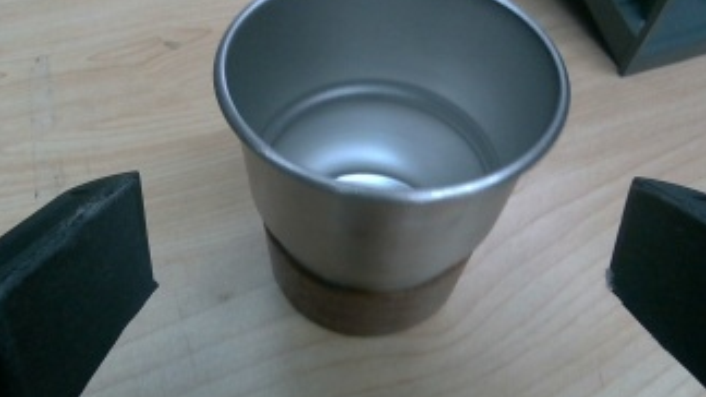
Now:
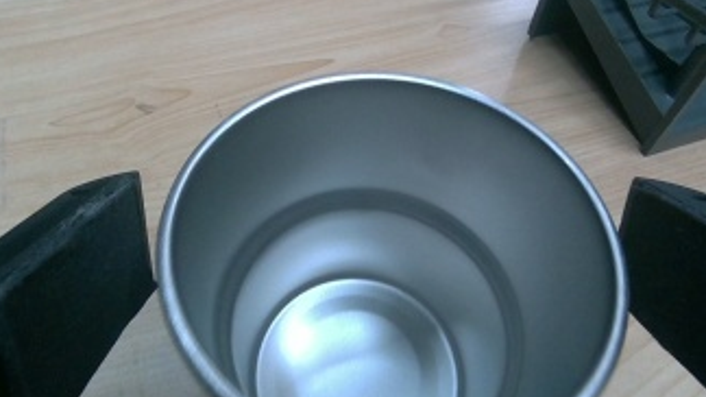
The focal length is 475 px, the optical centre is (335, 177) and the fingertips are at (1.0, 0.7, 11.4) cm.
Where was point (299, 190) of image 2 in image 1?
[313, 76]
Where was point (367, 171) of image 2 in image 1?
[369, 60]
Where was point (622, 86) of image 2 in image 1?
[600, 14]
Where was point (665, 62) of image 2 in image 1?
out of view
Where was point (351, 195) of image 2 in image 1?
[357, 87]
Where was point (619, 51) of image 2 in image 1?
out of view
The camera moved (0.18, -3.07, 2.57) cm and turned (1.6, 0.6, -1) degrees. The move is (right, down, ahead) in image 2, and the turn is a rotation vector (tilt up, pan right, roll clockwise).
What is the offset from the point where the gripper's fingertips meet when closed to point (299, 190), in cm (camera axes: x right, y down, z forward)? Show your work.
Match in image 1: (313, 76)
Lens distortion: small
Corrected for the turn = (313, 76) rotated by (-1.6, -0.6, 1) degrees = (310, 89)
Disparity in y = 89 - 190 = -101 px
Pixels from centre = 89 - 177 = -88 px
Depth = (focal length × move down - pixels from centre × move ahead) / disparity = (475 × (-3.07) - (-88) × 2.57) / (-101) = (-1458.25 - (-226.16)) / (-101) = -1232.09 / (-101) = 12.2 cm
Right of the camera = (x - centre x) × depth / focal length = (299 - 335) × 12.2 / 475 = -0.9 cm
Down from the camera = (y - centre y) × depth / focal length = (190 - 177) × 12.2 / 475 = 0.3 cm
Offset = (right, down, depth) - fingertips = (-0.9, 0.3, 12.2) - (1.0, 0.7, 11.4) = (-1.9, -0.4, 0.8) cm
Would closing now pinch that exact spot? maybe
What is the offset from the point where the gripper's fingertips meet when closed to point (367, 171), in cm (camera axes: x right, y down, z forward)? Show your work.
Match in image 1: (369, 60)
Lens distortion: small
Corrected for the turn = (369, 60) rotated by (-1.6, -0.6, 1) degrees = (366, 75)
Disparity in y = 75 - 171 = -96 px
Pixels from centre = 75 - 177 = -102 px
Depth = (focal length × move down - pixels from centre × move ahead) / disparity = (475 × (-3.07) - (-102) × 2.57) / (-96) = (-1458.25 - (-262.14)) / (-96) = -1196.11 / (-96) = 12.5 cm
Right of the camera = (x - centre x) × depth / focal length = (367 - 335) × 12.5 / 475 = 0.8 cm
Down from the camera = (y - centre y) × depth / focal length = (171 - 177) × 12.5 / 475 = -0.2 cm
Offset = (right, down, depth) - fingertips = (0.8, -0.2, 12.5) - (1.0, 0.7, 11.4) = (-0.2, -0.9, 1.1) cm
Would closing now pinch that exact spot? maybe
